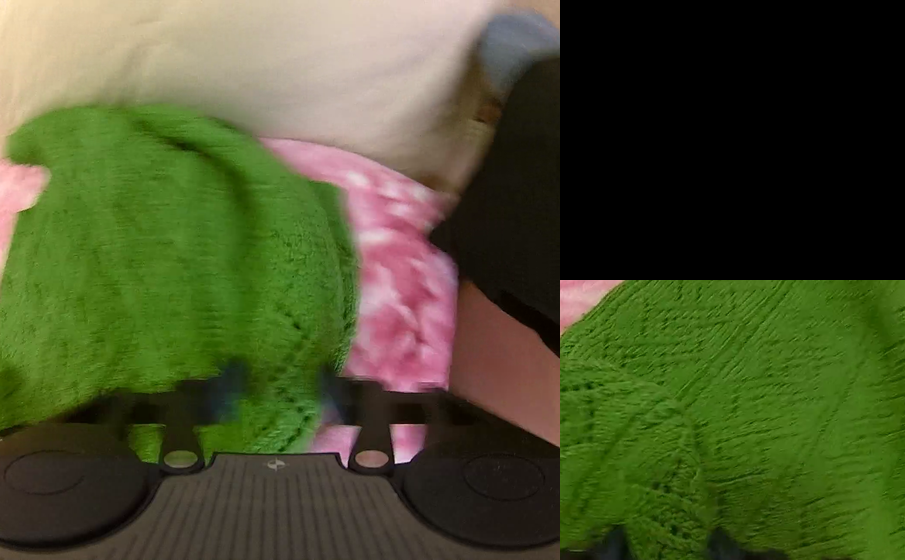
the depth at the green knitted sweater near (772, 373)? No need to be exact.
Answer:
The distance between the lens and the green knitted sweater near (772, 373) is 9 in.
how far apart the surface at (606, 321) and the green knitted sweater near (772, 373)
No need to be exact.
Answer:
The green knitted sweater near (772, 373) lies at a distance from the surface at (606, 321) of about 4 in.
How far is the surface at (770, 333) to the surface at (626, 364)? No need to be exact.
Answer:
The surface at (770, 333) and the surface at (626, 364) are 4 in apart.
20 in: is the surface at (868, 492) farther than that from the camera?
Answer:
Nope.
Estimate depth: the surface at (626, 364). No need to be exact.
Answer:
The camera is separated from the surface at (626, 364) by 8 in.
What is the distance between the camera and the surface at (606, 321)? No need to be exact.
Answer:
From where the picture was taken, the surface at (606, 321) is about 8 in away.
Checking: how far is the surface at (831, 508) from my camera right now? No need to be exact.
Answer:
The distance from the camera to the surface at (831, 508) is 8 in.
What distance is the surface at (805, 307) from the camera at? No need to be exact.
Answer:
The depth of the surface at (805, 307) is 10 in.
